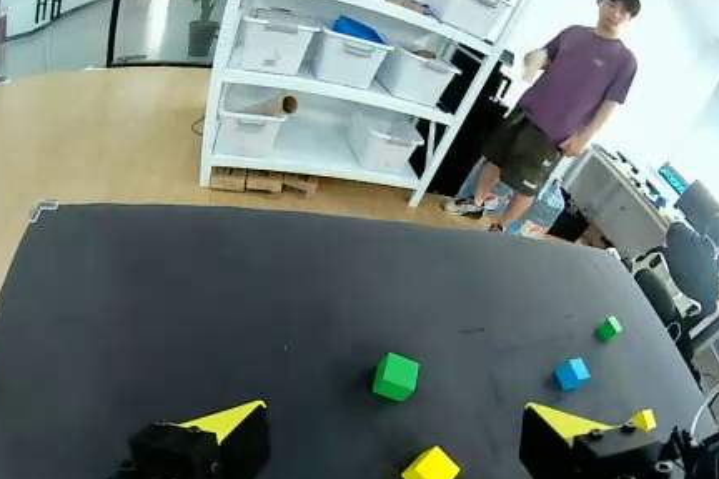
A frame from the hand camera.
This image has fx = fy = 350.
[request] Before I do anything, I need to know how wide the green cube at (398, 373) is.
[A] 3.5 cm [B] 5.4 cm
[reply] [A]
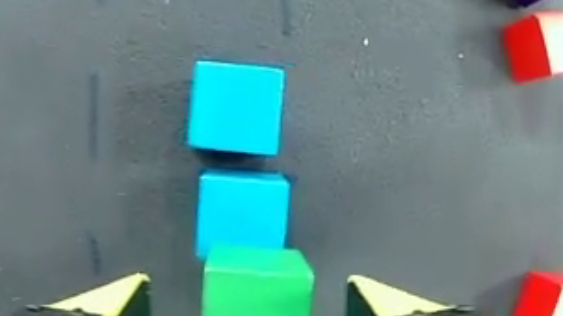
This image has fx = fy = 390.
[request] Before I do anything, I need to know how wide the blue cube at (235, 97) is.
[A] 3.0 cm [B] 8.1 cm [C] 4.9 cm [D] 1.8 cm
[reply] [A]
